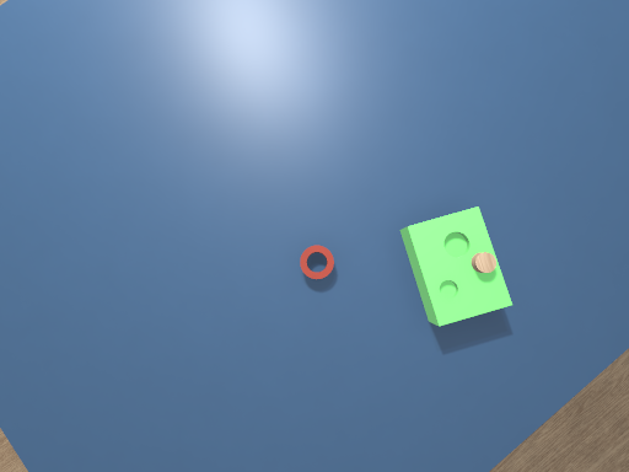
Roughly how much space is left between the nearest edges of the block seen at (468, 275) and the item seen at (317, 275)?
approximately 0.118 metres

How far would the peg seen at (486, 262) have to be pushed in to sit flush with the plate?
approximately 0.013 metres

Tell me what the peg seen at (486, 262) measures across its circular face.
approximately 0.030 metres

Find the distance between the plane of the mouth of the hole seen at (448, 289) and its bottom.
approximately 0.007 metres

